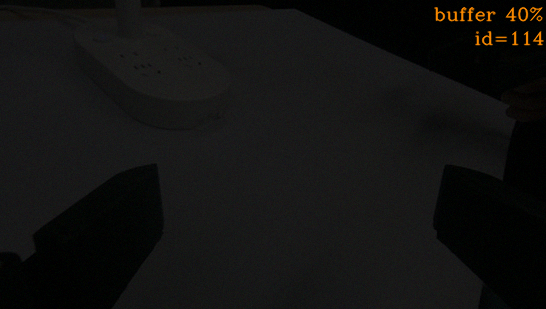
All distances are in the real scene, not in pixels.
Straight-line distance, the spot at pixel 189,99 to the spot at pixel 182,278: 13.5 centimeters.
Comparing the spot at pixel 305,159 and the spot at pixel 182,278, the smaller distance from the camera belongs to the spot at pixel 182,278.
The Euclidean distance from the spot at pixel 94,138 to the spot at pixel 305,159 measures 17.1 centimeters.
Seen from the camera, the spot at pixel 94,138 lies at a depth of 21.3 centimeters.
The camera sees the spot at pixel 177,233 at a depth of 17.2 centimeters.
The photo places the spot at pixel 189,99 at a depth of 22.7 centimeters.
